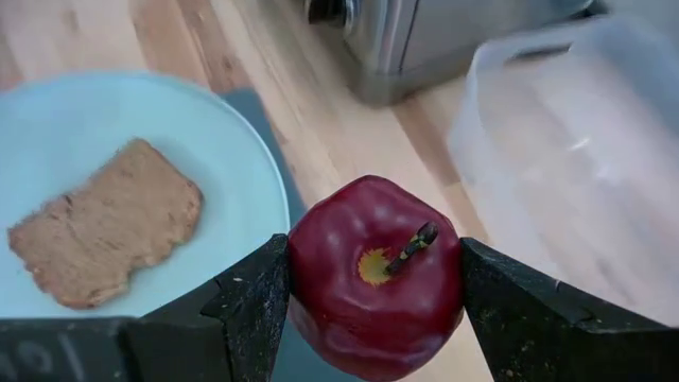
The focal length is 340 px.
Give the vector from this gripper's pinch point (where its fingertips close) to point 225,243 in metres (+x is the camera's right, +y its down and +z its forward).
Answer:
(-0.091, 0.014, 0.123)

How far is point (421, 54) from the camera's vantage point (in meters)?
0.259

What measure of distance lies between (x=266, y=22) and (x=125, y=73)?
0.441 ft

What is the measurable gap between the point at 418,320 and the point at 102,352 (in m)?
0.071

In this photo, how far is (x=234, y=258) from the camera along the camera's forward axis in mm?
228

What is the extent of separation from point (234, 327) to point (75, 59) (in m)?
0.347

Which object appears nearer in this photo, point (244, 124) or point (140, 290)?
point (140, 290)

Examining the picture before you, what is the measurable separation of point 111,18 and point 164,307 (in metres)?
0.367

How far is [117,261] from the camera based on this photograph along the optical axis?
0.214 metres

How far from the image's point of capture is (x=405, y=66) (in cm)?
26.4

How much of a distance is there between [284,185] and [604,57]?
0.303m

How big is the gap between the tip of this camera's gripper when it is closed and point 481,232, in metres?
0.173

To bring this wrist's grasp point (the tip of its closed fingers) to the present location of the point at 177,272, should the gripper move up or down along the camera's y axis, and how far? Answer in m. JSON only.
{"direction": "down", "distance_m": 0.032}

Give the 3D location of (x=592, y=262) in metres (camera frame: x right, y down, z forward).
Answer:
(0.181, 0.050, 0.249)

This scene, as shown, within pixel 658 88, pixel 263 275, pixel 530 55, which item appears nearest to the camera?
pixel 263 275

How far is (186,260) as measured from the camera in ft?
0.748

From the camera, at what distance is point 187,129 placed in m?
0.262

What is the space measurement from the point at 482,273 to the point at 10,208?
30.2 cm

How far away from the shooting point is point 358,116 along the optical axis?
29.2 cm

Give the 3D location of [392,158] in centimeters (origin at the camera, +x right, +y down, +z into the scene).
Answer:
(3.8, -2.9, 27.7)

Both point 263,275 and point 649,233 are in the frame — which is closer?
point 263,275

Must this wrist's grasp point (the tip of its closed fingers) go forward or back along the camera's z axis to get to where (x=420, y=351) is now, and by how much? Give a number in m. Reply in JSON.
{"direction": "back", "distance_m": 0.019}

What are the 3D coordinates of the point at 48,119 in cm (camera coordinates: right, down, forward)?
(-22.5, -5.7, 25.8)

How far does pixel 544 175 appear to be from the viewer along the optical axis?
0.277m

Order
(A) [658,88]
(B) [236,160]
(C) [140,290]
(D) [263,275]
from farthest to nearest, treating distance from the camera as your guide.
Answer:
(A) [658,88] > (B) [236,160] > (C) [140,290] > (D) [263,275]

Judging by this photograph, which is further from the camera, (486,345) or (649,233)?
(649,233)

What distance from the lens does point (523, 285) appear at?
0.240 feet
